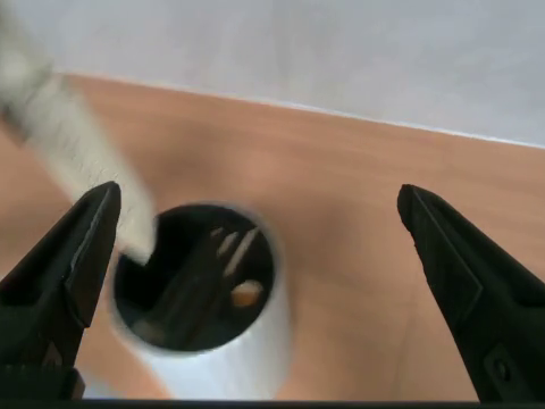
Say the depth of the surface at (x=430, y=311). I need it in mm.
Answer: Approx. 484 mm.
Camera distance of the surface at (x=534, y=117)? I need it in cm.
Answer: Approx. 60.1 cm.
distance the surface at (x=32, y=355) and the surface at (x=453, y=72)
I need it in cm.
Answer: Approx. 66.1 cm.
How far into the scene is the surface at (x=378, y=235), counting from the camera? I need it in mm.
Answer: Approx. 568 mm.
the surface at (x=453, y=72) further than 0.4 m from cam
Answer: Yes.
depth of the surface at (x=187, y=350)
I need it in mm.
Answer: Approx. 268 mm.
